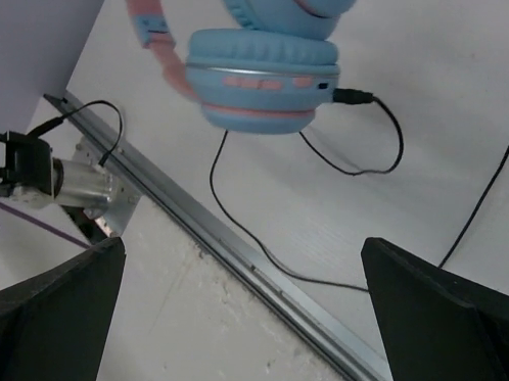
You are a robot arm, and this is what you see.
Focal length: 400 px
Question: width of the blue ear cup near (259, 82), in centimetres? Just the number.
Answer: 5.1

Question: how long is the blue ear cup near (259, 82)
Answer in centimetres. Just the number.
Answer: 7.7

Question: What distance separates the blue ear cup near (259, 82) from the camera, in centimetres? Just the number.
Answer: 19.6

